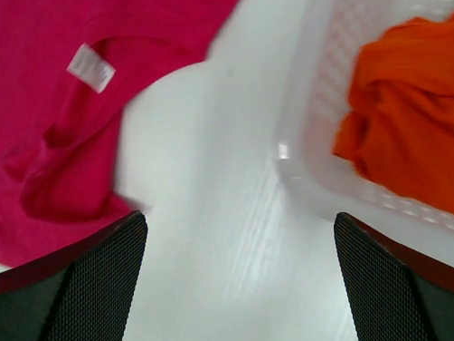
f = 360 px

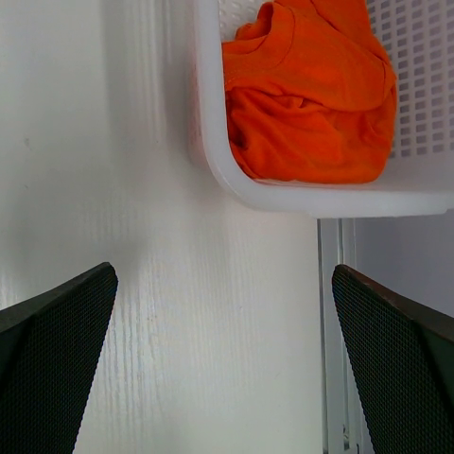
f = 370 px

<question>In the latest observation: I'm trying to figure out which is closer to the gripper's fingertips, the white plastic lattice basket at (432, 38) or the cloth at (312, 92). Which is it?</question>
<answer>the cloth</answer>
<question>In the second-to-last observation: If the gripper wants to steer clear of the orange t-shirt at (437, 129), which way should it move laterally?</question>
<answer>left</answer>
